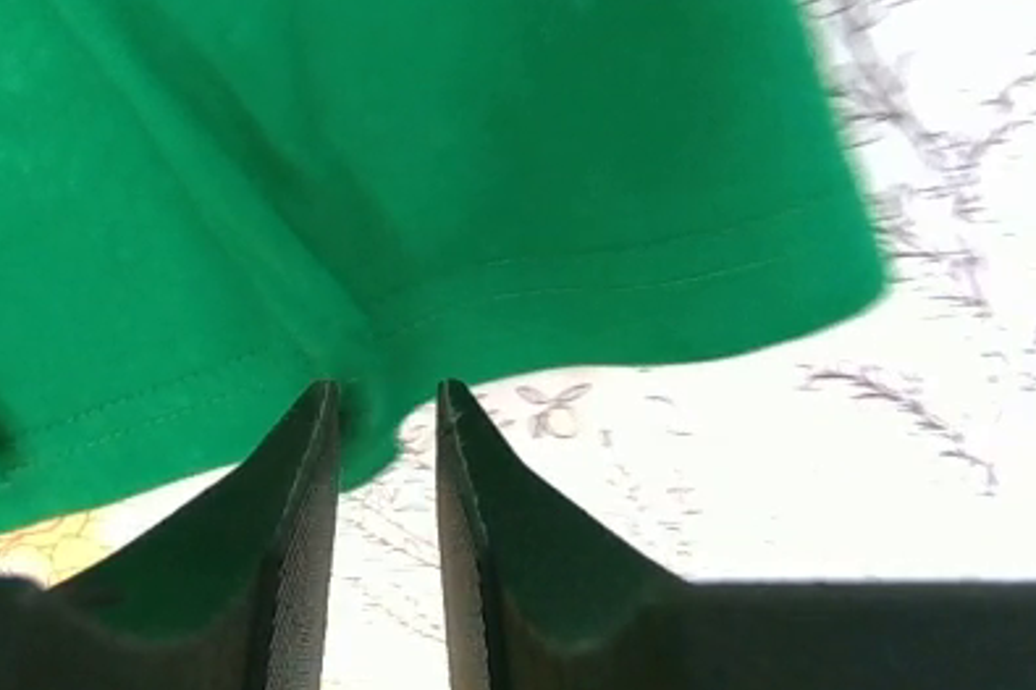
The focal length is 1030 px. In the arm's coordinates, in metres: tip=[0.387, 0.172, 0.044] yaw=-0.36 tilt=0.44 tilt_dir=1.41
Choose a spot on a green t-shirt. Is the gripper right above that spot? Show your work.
Green t-shirt: pixel (106, 35)
Spot straight below the gripper: (403, 308)
Error right in the image ~ -0.045 m
Error up in the image ~ 0.046 m
Image right, in the arm's axes = (cos(yaw), sin(yaw)) = (cos(-0.36), sin(-0.36)) = (0.936, -0.352)
Image up, in the arm's axes = (-sin(yaw), cos(yaw)) = (0.352, 0.936)
Move = error right * image right + error up * image up = -0.045 * (0.936, -0.352) + 0.046 * (0.352, 0.936) = (-0.026, 0.059) m
Target = tip + move = (0.387, 0.172) + (-0.026, 0.059) = (0.361, 0.231) m
Length of the move = sqrt((-0.026)**2 + 0.059**2) = 0.064 m
Lined up (within 0.02 m)? 0.064 >= 0.02, so no
